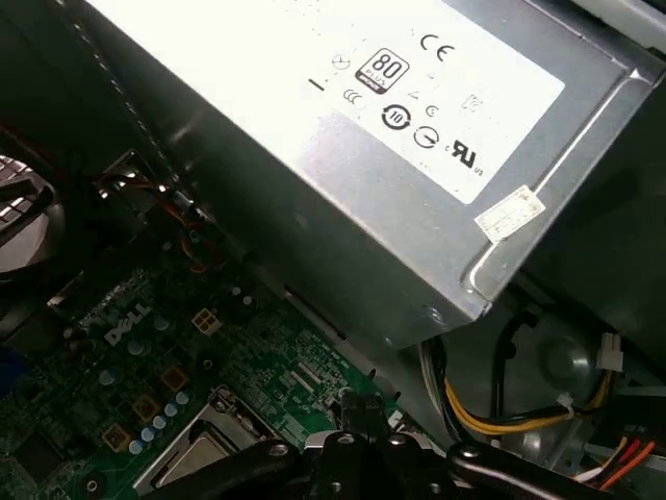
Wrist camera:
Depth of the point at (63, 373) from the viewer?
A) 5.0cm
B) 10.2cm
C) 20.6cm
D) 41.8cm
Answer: C
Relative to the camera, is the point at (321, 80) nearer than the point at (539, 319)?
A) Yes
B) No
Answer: A
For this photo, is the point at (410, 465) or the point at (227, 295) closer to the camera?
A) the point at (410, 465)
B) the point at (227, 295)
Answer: A
